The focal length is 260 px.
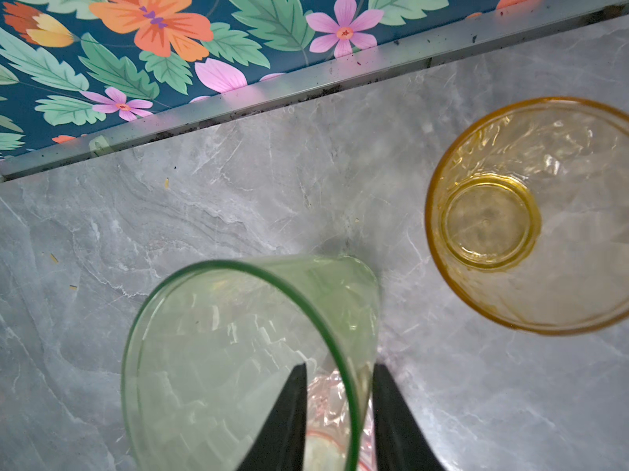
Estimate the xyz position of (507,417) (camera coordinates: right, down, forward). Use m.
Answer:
(0.131, 0.116, 0.172)

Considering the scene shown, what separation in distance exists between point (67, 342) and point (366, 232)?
369mm

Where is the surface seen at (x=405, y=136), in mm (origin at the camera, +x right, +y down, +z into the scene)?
(71, -71, 196)

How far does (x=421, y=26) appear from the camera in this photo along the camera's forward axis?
0.202m

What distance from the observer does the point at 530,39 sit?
7.04 inches

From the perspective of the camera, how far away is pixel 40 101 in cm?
28.6

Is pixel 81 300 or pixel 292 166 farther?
pixel 81 300

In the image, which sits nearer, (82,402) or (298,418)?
(298,418)

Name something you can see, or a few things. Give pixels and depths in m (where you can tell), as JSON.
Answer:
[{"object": "yellow-green tumbler", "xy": [237, 346]}, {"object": "amber tumbler", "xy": [556, 216], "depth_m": 0.161}]

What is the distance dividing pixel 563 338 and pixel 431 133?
15.6 centimetres

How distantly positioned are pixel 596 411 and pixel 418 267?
13.4 centimetres

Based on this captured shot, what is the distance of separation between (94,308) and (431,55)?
418 millimetres

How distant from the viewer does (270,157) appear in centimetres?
23.9

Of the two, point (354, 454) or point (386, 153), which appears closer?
point (354, 454)

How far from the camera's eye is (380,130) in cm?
20.3

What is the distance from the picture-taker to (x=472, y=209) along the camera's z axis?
0.177 meters

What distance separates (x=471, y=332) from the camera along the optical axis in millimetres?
180

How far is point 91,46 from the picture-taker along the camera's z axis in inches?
8.67
